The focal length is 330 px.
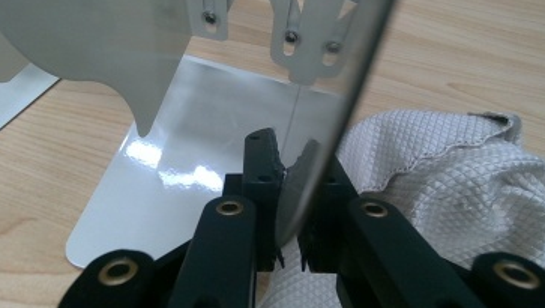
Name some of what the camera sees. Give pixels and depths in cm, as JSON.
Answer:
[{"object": "crumpled white cloth", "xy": [457, 170], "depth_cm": 12.2}]

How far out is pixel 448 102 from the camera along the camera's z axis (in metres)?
0.213

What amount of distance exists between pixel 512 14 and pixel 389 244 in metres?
0.293

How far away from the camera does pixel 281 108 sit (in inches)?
7.86

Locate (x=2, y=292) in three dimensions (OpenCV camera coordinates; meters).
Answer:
(-0.120, 0.061, 0.139)

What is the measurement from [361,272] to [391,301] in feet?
0.050

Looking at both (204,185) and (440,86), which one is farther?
(440,86)

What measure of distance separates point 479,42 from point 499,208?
0.165m

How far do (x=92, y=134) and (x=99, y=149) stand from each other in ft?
0.039

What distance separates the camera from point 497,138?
13.7cm

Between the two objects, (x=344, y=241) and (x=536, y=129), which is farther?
(x=536, y=129)

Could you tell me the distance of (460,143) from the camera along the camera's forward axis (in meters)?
0.136

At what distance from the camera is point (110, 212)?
0.159 m

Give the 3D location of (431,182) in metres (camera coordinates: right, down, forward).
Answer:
(0.059, 0.011, 0.124)

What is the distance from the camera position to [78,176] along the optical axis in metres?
0.167

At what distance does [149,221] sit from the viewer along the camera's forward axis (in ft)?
0.520

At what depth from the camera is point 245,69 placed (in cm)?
21.2

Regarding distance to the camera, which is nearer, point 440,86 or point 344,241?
point 344,241
